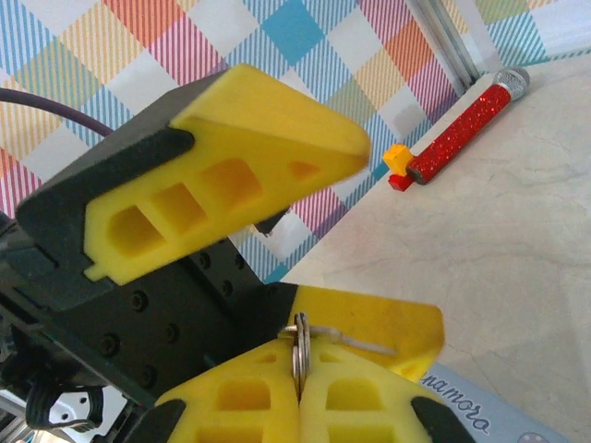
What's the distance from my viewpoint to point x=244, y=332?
~15 cm
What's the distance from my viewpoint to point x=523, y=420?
~20 cm
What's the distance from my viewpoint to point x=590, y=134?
~42 cm
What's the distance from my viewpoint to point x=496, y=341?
~32 cm
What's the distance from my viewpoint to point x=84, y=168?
~6 cm
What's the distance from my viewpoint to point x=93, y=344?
~9 cm
